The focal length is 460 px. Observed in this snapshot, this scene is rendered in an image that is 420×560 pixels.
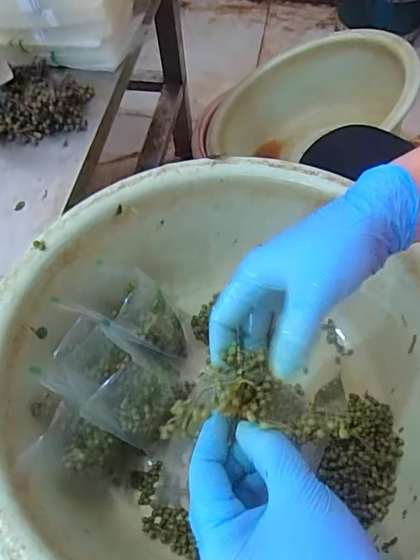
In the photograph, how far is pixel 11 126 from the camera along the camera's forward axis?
1.586ft

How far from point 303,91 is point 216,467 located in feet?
2.86

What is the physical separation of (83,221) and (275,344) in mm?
224

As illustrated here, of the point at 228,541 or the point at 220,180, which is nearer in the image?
the point at 228,541

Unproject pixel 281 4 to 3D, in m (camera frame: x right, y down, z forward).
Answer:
(0.216, -0.830, 1.407)

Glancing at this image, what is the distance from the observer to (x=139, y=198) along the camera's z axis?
0.43 metres

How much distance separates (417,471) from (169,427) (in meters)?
0.21

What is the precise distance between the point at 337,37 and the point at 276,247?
758 mm

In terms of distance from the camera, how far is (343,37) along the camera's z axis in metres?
0.87

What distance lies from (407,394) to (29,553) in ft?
1.03

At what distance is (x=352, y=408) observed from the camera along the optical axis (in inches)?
16.93

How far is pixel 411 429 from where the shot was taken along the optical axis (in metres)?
0.38

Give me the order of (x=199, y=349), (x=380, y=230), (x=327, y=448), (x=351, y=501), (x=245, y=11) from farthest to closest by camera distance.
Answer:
(x=245, y=11)
(x=199, y=349)
(x=327, y=448)
(x=351, y=501)
(x=380, y=230)

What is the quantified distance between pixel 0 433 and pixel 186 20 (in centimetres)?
136.0

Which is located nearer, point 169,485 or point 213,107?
point 169,485

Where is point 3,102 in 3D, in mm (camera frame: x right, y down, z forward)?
(-213, -183, 489)

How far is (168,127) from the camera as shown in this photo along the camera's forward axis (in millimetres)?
844

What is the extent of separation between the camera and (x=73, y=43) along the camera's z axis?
0.52 metres

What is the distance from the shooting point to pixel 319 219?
276 millimetres

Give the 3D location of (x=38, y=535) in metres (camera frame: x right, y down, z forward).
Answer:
(-0.105, 0.156, 0.280)

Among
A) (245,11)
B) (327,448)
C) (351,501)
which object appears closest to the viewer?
(351,501)

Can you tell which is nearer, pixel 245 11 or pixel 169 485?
pixel 169 485

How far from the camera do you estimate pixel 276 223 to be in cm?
46.7
